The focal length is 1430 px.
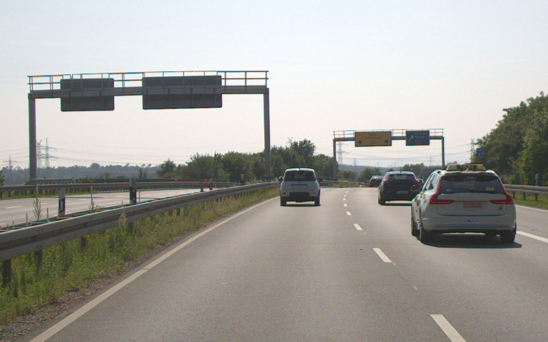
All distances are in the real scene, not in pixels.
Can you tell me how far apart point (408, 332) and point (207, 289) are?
16.3 ft

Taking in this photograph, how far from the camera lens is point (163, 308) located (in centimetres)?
1504

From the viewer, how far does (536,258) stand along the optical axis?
75.1 feet

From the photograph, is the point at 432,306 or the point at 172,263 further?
the point at 172,263

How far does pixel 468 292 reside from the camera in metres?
17.0

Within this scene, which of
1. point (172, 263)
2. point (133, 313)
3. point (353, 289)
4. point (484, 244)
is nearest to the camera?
point (133, 313)

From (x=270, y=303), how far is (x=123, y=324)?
2.50 m

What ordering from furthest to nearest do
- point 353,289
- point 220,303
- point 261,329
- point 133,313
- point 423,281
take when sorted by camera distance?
point 423,281
point 353,289
point 220,303
point 133,313
point 261,329

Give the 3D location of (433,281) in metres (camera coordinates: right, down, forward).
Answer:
(2.08, 1.43, 18.52)

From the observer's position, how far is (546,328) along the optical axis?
13312mm

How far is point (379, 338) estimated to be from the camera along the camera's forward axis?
40.9 feet

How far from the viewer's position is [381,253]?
24.3 m

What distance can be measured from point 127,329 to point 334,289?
4.81m

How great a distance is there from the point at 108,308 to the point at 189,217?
19324 mm

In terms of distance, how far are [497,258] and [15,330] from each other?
1169cm

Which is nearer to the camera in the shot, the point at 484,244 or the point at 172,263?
the point at 172,263

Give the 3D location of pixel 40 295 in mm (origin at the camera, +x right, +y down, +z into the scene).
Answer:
(-2484, 1320, 15257)

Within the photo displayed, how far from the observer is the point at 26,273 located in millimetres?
15308

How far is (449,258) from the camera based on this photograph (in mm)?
23138

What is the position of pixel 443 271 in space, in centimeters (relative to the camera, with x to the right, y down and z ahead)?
(239, 141, 2006)

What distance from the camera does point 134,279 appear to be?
62.1 ft

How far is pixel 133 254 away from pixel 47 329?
9.68 m
